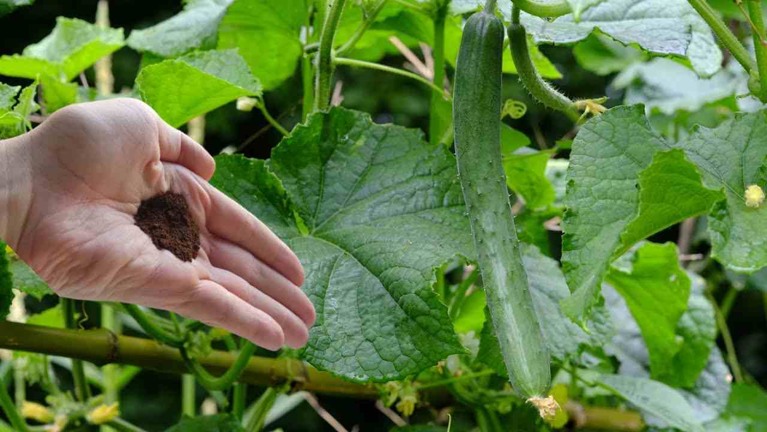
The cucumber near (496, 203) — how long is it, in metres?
0.202 m

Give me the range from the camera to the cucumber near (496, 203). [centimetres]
67.0 cm

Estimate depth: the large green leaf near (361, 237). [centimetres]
75.6 cm

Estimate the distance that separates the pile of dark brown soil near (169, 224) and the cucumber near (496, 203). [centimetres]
18.6 cm

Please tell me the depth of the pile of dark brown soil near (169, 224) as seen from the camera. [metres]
0.716 m

